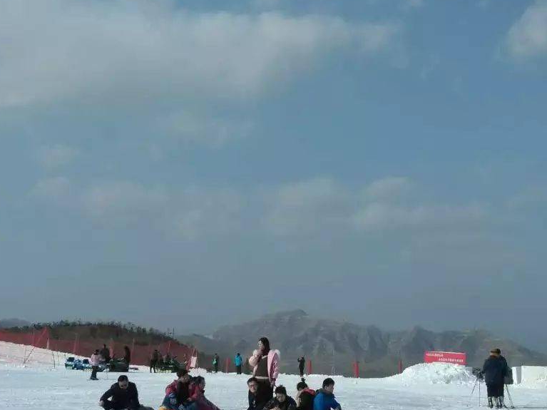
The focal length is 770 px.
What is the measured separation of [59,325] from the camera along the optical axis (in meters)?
72.3

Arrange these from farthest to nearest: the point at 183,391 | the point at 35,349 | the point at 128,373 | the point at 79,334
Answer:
the point at 79,334
the point at 35,349
the point at 128,373
the point at 183,391

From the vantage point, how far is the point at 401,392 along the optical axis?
28318 millimetres

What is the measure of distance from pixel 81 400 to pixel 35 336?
35125 mm

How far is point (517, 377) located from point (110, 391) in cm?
3149

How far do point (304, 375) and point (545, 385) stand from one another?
41.0ft

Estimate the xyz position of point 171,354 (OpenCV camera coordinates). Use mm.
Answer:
(-6570, 9676, 50212)

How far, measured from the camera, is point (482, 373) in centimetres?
2261

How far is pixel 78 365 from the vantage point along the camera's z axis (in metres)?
37.7

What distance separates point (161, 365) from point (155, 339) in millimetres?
29427

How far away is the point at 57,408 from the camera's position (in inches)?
657

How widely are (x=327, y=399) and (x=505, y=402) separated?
13.0m

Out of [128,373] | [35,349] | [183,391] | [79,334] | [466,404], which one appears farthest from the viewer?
[79,334]

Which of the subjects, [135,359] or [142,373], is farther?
[135,359]

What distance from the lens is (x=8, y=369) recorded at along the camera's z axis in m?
33.6

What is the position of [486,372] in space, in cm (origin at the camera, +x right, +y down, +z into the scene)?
(607, 479, 2183)

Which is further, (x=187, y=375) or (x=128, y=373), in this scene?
(x=128, y=373)

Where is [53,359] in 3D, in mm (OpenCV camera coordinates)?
(-12023, 8446, 42894)

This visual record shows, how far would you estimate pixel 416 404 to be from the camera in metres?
21.9

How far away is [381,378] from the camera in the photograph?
132 feet

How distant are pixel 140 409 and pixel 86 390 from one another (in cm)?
899

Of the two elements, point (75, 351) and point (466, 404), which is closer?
point (466, 404)

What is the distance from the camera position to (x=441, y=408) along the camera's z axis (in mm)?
20652
